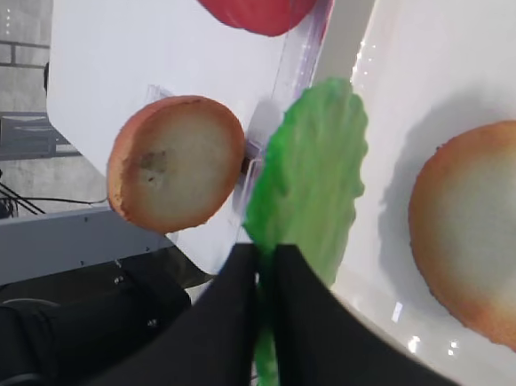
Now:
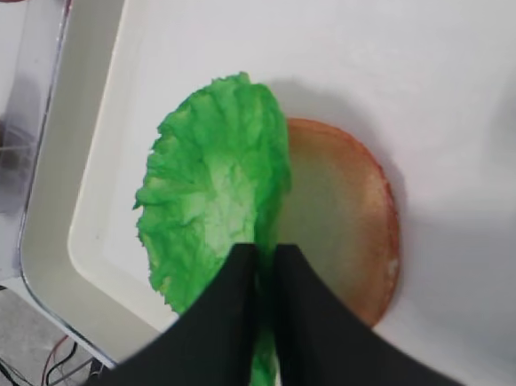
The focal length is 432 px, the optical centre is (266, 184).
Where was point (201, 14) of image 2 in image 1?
[449, 27]
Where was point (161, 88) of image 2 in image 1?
[400, 101]
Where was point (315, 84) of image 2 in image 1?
out of view
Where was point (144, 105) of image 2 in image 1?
[381, 117]
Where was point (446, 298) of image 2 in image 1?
out of view
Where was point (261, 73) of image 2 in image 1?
out of view
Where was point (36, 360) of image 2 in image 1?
hidden
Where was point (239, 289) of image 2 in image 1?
on the gripper
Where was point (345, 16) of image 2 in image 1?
out of view
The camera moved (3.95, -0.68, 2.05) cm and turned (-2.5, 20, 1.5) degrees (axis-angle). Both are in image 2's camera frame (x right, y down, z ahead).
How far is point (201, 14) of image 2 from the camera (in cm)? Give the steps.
Match in image 1: (449, 27)
Lens distortion: small
Corrected for the turn = (449, 27) rotated by (2.5, -20, -1.5) degrees = (286, 16)
Shift in x = 286 − 201 = 85 px
Pixels from centre = 286 − 266 = 20 px
Depth = (focal length × move right − pixels from centre × move ahead) / shift = (432 × 3.95 − 20 × 2.05) / 85 = (1706.4 − 41) / 85 = 1665.4 / 85 = 19.6 cm
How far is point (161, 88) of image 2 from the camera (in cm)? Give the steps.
Match in image 1: (400, 101)
Lens distortion: small
Corrected for the turn = (400, 101) rotated by (2.5, -20, -1.5) degrees = (243, 84)
Shift in x = 243 − 161 = 82 px
Pixels from centre = 243 − 266 = -23 px
Depth = (focal length × move right − pixels from centre × move ahead) / shift = (432 × 3.95 − (-23) × 2.05) / 82 = (1706.4 − (-47.15)) / 82 = 1753.55 / 82 = 21.4 cm
